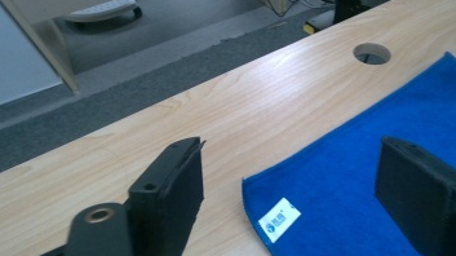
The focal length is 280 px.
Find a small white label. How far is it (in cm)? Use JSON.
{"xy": [280, 216], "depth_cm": 23.6}
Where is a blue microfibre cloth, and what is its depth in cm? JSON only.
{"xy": [344, 252], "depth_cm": 21.9}
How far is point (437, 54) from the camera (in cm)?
36.7
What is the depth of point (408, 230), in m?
0.09
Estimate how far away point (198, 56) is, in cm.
137.0
